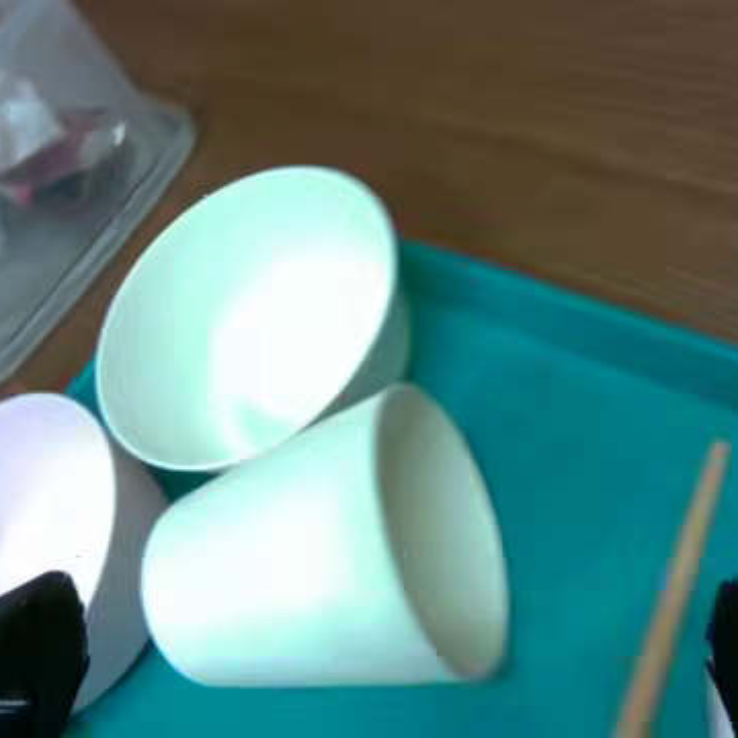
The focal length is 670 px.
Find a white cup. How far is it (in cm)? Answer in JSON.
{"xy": [255, 324], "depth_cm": 27.0}
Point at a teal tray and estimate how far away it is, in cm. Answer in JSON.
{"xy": [593, 396], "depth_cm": 21.8}
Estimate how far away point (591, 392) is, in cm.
21.9
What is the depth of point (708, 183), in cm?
24.2
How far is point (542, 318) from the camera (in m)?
0.230
